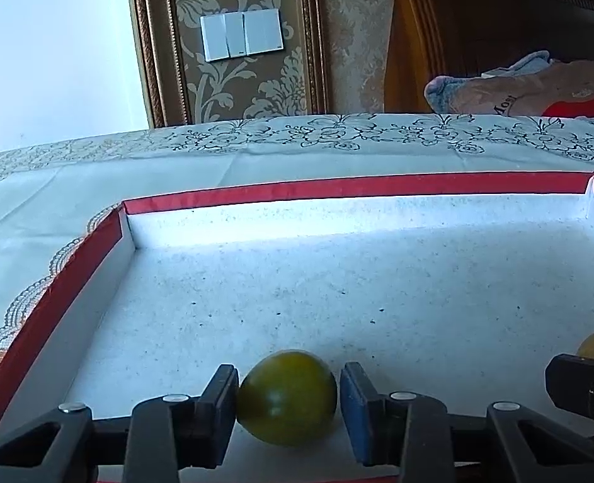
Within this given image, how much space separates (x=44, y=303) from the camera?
196 mm

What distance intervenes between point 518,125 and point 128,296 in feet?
1.55

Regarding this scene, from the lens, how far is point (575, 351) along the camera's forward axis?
0.600 ft

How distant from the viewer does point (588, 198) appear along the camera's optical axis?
0.28m

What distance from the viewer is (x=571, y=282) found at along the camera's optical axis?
226 millimetres

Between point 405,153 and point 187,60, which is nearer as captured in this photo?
point 405,153

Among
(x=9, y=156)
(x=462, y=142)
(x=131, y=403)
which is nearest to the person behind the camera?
(x=131, y=403)

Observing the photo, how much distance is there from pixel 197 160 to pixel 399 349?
30.2cm

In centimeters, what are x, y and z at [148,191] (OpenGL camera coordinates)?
(-12.7, 4.3, -38.8)

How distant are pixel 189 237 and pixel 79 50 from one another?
64.1cm

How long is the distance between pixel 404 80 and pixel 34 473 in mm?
1193

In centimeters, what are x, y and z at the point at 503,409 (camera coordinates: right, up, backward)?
(4.5, -3.6, -9.1)

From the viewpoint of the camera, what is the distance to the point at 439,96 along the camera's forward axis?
106.0 centimetres

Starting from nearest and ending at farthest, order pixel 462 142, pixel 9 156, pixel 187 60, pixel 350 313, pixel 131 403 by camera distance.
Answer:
pixel 131 403
pixel 350 313
pixel 462 142
pixel 9 156
pixel 187 60

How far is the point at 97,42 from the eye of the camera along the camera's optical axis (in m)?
0.74

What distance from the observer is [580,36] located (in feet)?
5.37

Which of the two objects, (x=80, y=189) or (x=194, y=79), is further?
(x=194, y=79)

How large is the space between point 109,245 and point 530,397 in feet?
0.76

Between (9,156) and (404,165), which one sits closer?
(404,165)

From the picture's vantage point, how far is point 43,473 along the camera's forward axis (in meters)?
0.06

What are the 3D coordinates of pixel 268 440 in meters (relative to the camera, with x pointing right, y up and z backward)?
(-0.009, -0.062, -0.138)

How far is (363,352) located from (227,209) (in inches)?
5.06

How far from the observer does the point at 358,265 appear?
0.26 m
